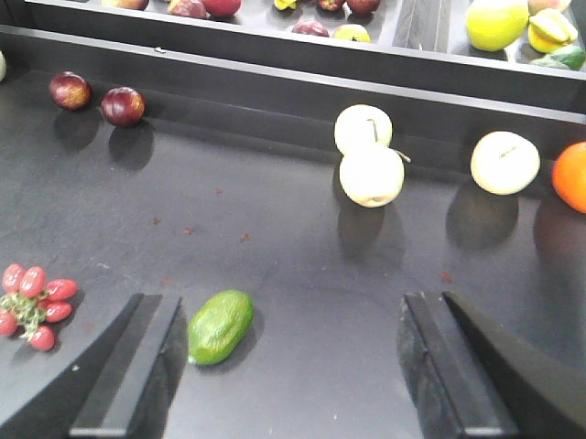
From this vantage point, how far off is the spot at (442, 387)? About 8.3 centimetres
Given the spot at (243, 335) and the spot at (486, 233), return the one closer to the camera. The spot at (243, 335)
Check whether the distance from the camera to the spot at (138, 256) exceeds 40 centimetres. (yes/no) Yes
